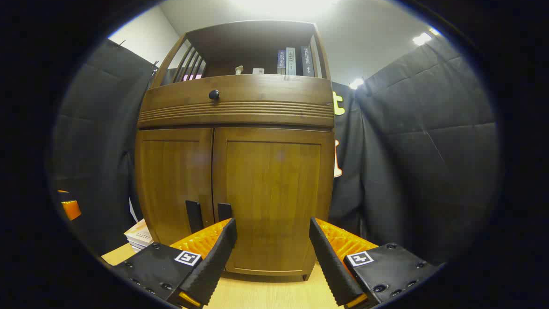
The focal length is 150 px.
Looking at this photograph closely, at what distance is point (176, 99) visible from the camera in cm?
32.3

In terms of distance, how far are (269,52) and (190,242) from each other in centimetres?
82.2

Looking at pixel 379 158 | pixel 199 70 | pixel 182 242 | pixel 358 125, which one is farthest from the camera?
pixel 358 125

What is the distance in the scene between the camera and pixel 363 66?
3.393ft

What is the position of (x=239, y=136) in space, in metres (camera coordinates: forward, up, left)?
(0.319, 0.043, 0.075)

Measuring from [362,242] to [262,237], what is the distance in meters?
0.304

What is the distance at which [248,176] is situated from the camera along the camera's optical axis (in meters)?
0.319

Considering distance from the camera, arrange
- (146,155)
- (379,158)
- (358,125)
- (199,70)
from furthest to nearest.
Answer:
(358,125)
(379,158)
(199,70)
(146,155)

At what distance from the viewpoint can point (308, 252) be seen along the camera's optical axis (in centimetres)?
32.4

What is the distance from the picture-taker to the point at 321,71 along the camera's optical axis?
1.210ft

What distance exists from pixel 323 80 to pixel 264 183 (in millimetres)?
324

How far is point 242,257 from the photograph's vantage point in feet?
1.067

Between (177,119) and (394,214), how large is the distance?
3.865ft

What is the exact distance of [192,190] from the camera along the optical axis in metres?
0.320

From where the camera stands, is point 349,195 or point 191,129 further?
point 349,195

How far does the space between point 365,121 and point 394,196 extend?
676mm

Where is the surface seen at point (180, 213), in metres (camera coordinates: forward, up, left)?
(0.319, -0.176, 0.254)

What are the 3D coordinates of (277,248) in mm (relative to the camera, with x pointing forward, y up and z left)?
(323, -276, -7)

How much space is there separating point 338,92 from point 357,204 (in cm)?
107.7

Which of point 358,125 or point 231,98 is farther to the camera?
point 358,125

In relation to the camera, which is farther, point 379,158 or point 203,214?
point 379,158

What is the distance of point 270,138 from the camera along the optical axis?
318 mm

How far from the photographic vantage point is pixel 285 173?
1.045ft
